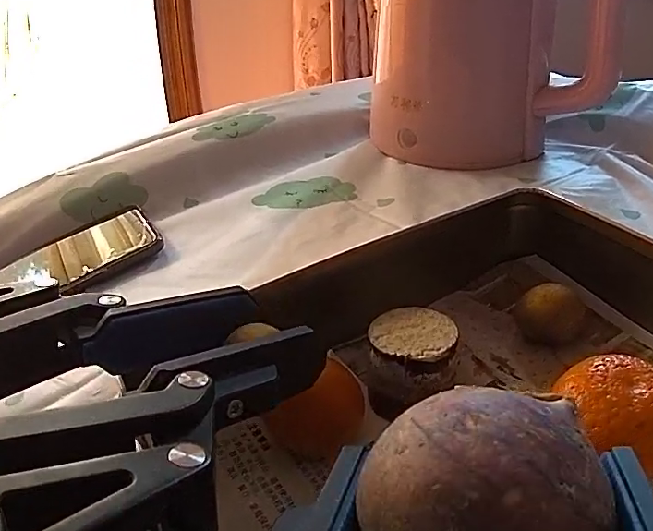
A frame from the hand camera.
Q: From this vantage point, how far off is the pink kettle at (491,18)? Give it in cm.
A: 34.6
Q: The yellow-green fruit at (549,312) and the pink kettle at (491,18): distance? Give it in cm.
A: 23.1
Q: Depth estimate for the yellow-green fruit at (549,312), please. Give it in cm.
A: 21.0
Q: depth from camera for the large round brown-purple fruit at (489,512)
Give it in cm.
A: 7.6
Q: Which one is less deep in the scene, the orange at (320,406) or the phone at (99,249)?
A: orange
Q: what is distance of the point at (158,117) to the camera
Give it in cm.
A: 109.4
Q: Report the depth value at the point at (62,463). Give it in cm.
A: 9.8
